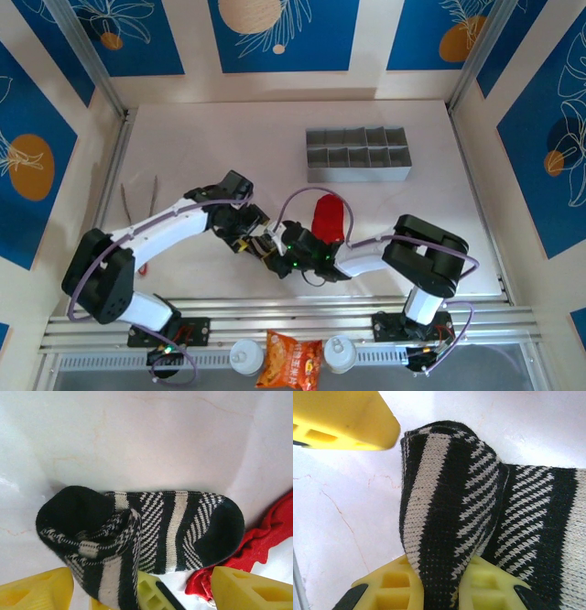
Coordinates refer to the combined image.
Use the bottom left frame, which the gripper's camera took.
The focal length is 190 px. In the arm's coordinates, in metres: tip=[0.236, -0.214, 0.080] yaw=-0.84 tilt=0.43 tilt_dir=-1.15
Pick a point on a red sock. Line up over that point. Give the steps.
Red sock: at (259, 545)
Where the gripper would land: (129, 554)
Error right in the image: about 0.164 m
Error up in the image: about -0.077 m, after correcting for the viewing angle (in raw pixels, the point is above the landing spot)
Image right, in the arm's axes = (cos(yaw), sin(yaw)) = (cos(-0.84), sin(-0.84)) = (0.667, -0.745)
Image up, in the arm's axes = (-sin(yaw), cos(yaw)) = (0.745, 0.667)
Move = error right * image right + error up * image up = 0.164 * (0.667, -0.745) + (-0.077) * (0.745, 0.667) = (0.052, -0.174) m
Target = tip + move = (0.236, -0.214) + (0.052, -0.174) = (0.288, -0.388) m
Distance to move = sqrt(0.052^2 + (-0.174)^2) = 0.182 m
Lined up before moving (within 0.02 m)? 0.182 >= 0.02, so no
